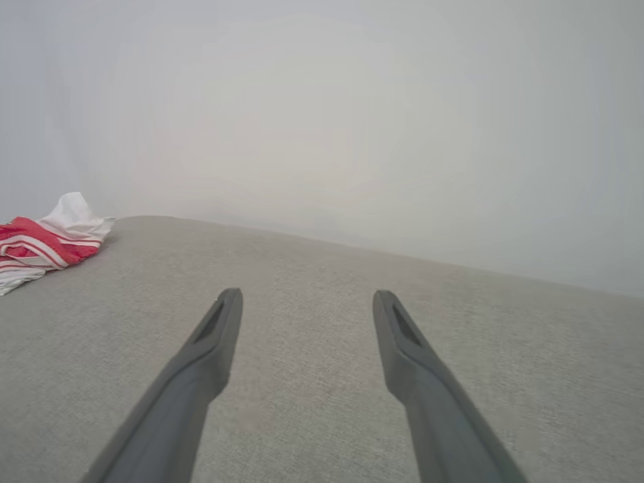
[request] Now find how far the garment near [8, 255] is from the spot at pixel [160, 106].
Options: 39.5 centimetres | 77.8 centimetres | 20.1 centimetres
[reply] 39.5 centimetres
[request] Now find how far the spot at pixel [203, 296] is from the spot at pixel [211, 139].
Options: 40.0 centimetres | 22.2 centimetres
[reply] 40.0 centimetres
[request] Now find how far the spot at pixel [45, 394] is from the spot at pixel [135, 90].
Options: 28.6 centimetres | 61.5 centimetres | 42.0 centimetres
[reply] 61.5 centimetres
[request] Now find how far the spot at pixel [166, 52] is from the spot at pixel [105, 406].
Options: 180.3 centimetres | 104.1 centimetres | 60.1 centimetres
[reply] 60.1 centimetres
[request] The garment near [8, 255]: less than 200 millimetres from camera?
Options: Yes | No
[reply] No
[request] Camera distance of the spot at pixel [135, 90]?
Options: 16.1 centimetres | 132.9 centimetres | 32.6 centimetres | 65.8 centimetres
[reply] 65.8 centimetres
